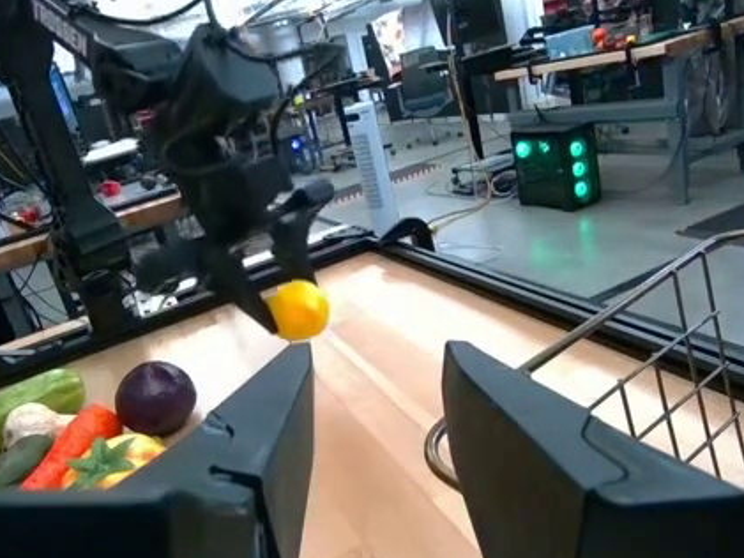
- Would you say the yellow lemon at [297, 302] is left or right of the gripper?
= left
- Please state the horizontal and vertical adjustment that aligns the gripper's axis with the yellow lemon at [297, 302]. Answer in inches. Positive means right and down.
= -1.0, 5.0
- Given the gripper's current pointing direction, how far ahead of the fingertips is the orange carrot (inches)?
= 12.1
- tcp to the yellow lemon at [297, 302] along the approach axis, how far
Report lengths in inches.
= 13.0
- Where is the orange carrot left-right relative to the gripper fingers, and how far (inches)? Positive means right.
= -7.7
